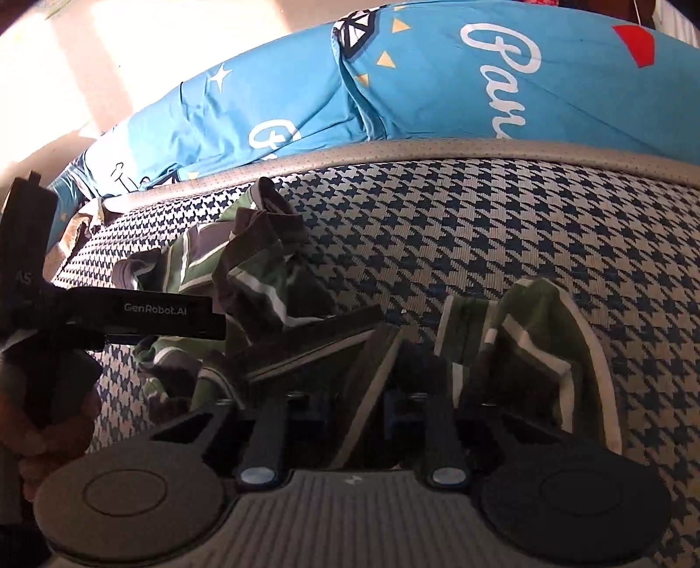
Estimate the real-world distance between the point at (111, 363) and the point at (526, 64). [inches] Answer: 20.5 inches
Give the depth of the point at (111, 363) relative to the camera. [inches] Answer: 10.2 inches
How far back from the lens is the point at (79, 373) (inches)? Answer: 5.6 inches
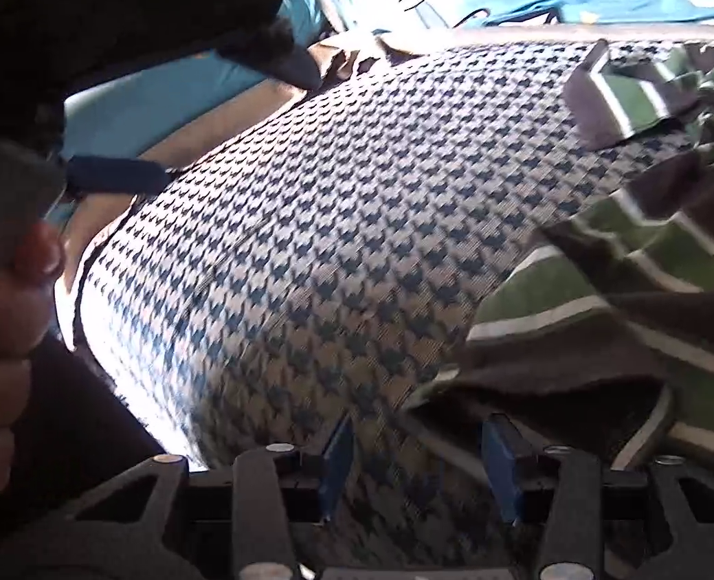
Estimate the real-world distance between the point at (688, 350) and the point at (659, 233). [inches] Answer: 2.9 inches
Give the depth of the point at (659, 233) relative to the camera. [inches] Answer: 8.0 inches
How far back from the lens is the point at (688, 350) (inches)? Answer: 5.9 inches
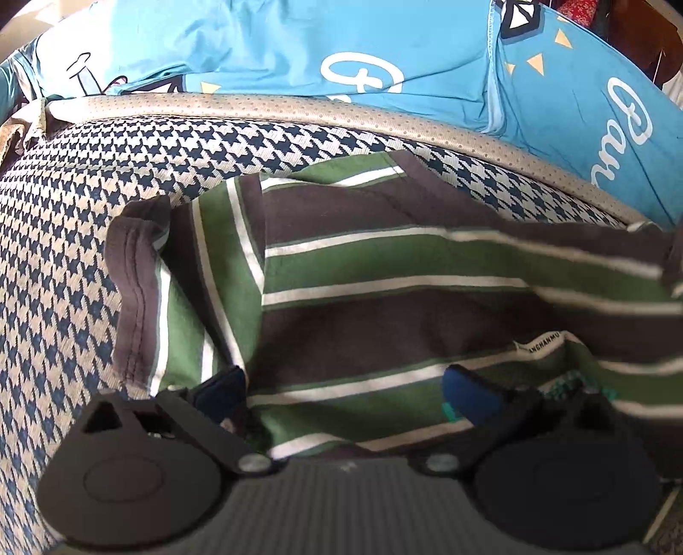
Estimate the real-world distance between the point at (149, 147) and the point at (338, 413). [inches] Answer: 11.1 inches
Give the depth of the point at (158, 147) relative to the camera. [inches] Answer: 9.2 inches
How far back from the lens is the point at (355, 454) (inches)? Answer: 5.2 inches
